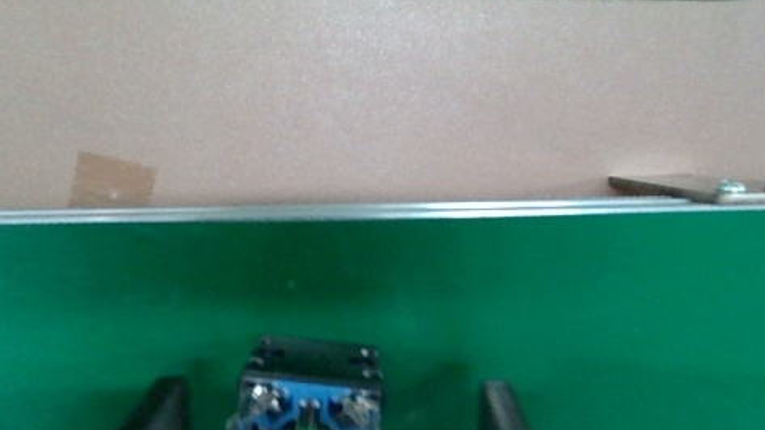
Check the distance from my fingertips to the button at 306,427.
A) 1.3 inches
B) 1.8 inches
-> A) 1.3 inches
